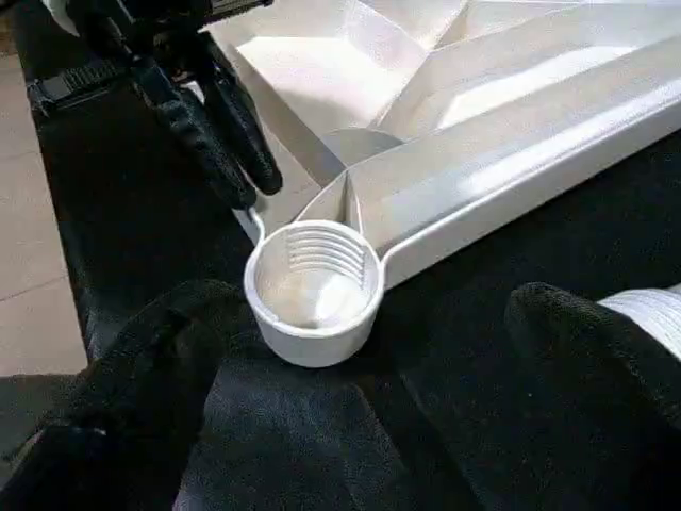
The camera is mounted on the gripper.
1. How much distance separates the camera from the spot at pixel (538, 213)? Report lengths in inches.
10.2 inches
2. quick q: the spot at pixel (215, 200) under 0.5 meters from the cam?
yes
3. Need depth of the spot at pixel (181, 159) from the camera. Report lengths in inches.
11.0 inches
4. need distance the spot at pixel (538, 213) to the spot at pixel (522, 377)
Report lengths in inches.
4.3 inches
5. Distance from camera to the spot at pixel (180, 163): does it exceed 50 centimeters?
no
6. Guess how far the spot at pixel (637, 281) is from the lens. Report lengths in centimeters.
22.9 centimeters
